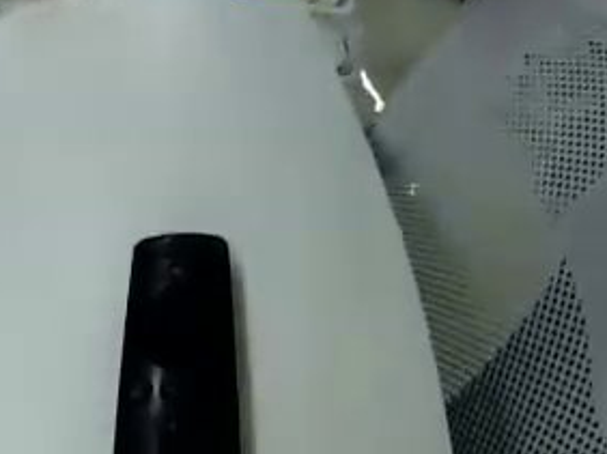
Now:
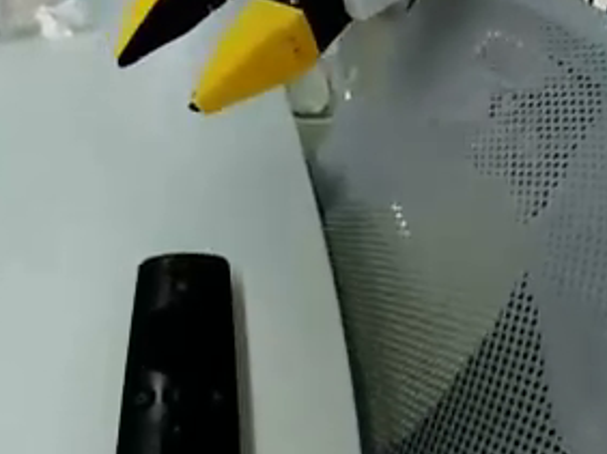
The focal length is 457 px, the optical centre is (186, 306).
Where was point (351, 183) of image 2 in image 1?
[409, 160]
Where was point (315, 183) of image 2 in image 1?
[375, 150]
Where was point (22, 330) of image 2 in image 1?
[93, 321]
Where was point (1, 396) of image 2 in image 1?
[79, 397]
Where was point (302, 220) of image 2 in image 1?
[369, 200]
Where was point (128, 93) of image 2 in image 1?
[167, 56]
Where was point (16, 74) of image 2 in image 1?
[39, 35]
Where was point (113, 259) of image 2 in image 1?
hidden
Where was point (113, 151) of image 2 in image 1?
[162, 119]
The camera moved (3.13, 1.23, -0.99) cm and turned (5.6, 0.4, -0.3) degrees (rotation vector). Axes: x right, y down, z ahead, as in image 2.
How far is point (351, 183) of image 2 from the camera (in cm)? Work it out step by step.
Match in image 1: (409, 160)
Lens distortion: too large to triangulate
Estimated depth ≈ 23.3 cm
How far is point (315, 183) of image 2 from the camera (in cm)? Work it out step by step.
Match in image 1: (375, 150)
Lens distortion: too large to triangulate
Estimated depth ≈ 26.2 cm
